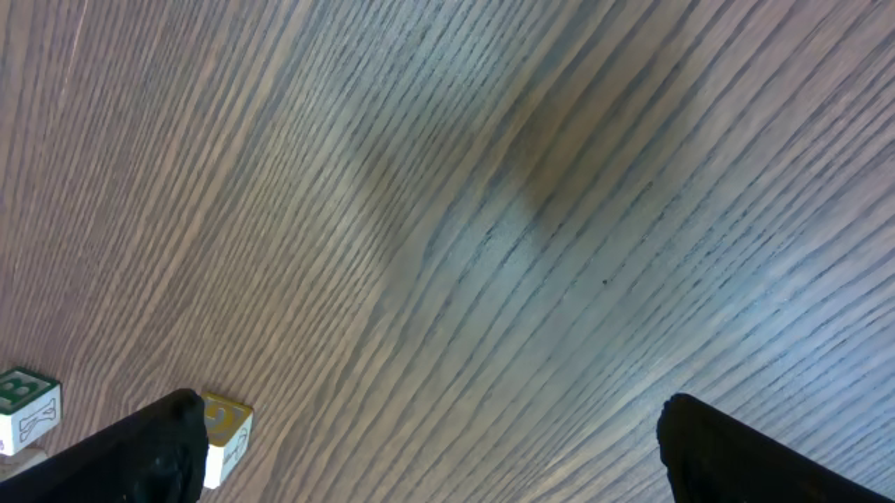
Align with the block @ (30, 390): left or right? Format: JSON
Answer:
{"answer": "left"}
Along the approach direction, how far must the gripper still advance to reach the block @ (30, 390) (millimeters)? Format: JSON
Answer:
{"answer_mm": 127}
